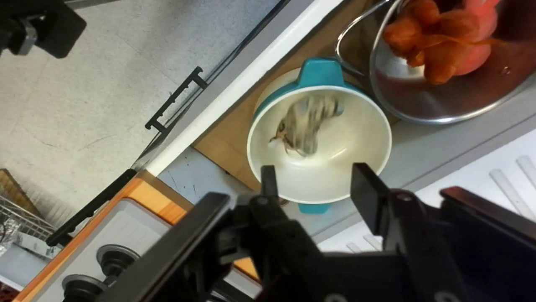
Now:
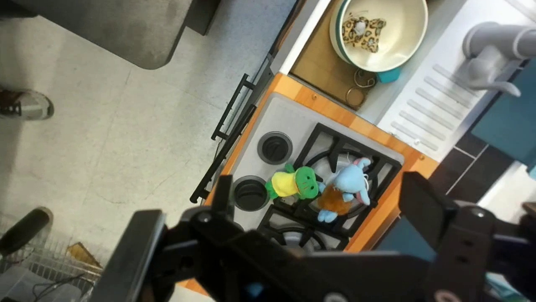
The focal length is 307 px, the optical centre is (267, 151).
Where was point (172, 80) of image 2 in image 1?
[125, 33]
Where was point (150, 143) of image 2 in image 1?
[90, 96]
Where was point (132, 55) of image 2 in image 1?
out of view
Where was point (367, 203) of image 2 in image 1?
out of view
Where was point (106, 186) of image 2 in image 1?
[36, 125]
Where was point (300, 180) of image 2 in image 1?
out of view
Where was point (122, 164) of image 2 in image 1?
[56, 108]
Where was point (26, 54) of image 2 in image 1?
out of view
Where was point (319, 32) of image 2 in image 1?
[237, 111]
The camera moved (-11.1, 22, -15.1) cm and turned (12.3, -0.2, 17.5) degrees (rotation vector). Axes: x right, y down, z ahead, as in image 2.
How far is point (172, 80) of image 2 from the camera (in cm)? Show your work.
Match in image 1: (125, 33)
Lens distortion: small
Without the rotation = (125, 33) rotated by (-12.3, 0.2, -17.5) degrees = (114, 148)
Disparity in y = 148 - 80 = 68 px
Pixels from centre = 148 - 151 = -3 px
Depth = (focal length * move down - pixels from centre * move ahead) / disparity = (307 * 22 - (-3) * (-15.1)) / 68 = (6754 - 45.3) / 68 = 6708.7 / 68 = 98.7 cm
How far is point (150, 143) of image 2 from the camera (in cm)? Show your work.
Match in image 1: (90, 96)
Lens distortion: small
Without the rotation = (90, 96) rotated by (-12.3, 0.2, -17.5) degrees = (92, 217)
Disparity in y = 217 - 143 = 74 px
Pixels from centre = 217 - 151 = 66 px
Depth = (focal length * move down - pixels from centre * move ahead) / disparity = (307 * 22 - 66 * (-15.1)) / 74 = (6754 - (-996.6)) / 74 = 7750.6 / 74 = 104.7 cm
